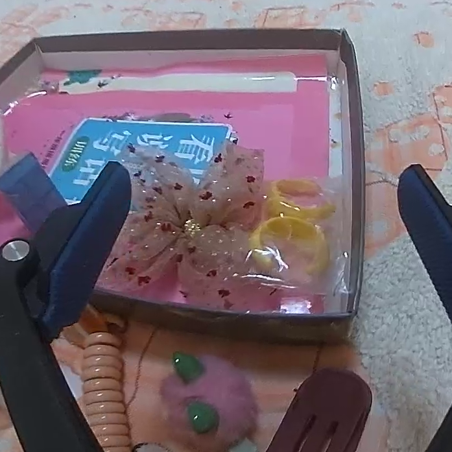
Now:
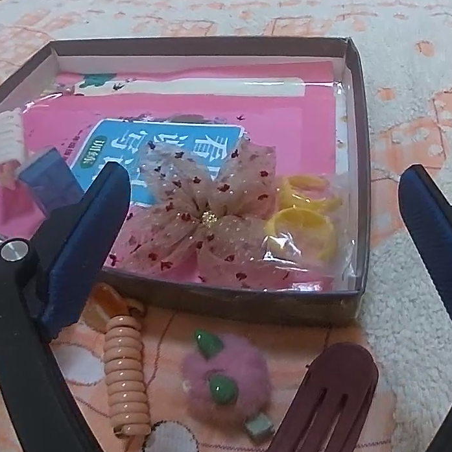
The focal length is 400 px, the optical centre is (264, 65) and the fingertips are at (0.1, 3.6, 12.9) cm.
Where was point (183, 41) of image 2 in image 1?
[170, 34]
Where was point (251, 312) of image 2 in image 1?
[234, 332]
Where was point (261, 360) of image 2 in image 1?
[244, 385]
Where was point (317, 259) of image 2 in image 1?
[306, 274]
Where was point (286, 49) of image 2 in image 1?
[278, 42]
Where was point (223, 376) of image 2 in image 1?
[203, 403]
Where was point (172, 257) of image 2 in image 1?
[151, 271]
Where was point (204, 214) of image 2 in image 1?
[187, 223]
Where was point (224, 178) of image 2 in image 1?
[206, 184]
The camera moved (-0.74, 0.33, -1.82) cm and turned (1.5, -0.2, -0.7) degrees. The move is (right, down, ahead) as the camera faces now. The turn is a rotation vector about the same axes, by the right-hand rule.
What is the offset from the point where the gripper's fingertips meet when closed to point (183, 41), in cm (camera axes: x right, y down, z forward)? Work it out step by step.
Match in image 1: (170, 34)
Lens distortion: too large to triangulate
Depth ≈ 35.5 cm
Right of the camera = (x − centre x) × depth ÷ focal length = (183 − 264) × 35.5 ÷ 400 = -7.2 cm
Down from the camera = (y − centre y) × depth ÷ focal length = (41 − 65) × 35.5 ÷ 400 = -2.1 cm
From the fingertips = (right, down, depth) − fingertips = (-7.2, -2.1, 35.5) − (0.1, 3.6, 12.9) = (-7.3, -5.7, 22.6) cm
Between the fingers? no
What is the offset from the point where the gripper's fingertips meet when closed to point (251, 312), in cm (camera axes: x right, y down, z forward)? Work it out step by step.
Match in image 1: (234, 332)
Lens distortion: too large to triangulate
Depth ≈ 15.5 cm
Right of the camera ≈ -0.6 cm
Down from the camera ≈ 11.1 cm
From the fingertips = (right, down, depth) − fingertips = (-0.6, 11.1, 15.5) − (0.1, 3.6, 12.9) = (-0.7, 7.5, 2.6) cm
Between the fingers? no
